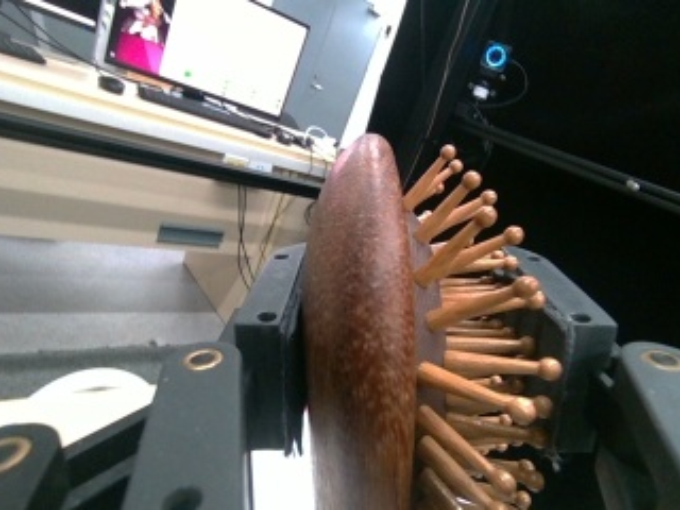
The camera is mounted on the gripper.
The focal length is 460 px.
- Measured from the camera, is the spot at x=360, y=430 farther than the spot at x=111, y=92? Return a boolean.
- False
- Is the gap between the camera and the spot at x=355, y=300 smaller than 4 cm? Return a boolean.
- False
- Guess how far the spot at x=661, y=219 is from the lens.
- Around 101.7 cm
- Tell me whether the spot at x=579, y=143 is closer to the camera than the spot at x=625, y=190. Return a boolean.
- False
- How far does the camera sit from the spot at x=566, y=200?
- Around 121.0 cm
